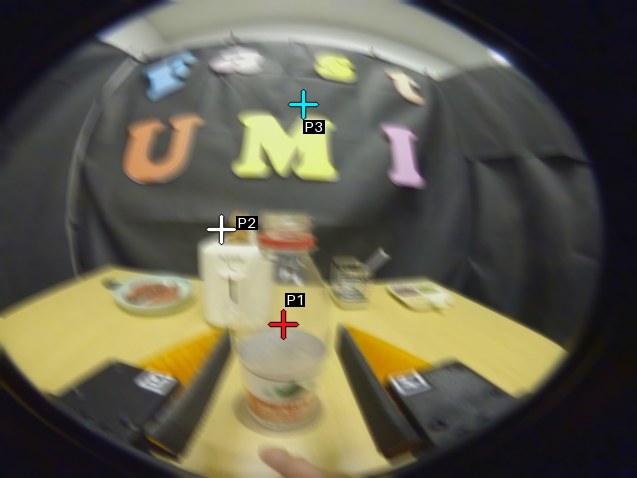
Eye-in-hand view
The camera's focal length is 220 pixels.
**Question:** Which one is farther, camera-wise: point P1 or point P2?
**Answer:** In terms of distance to the camera, between point P1 and point P2 the larger belongs to point P2.

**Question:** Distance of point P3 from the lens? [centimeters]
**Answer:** The camera sees point P3 at a depth of 68.4 centimeters.

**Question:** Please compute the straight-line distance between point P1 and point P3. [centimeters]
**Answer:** The distance of point P1 from point P3 is about 86.7 centimeters.

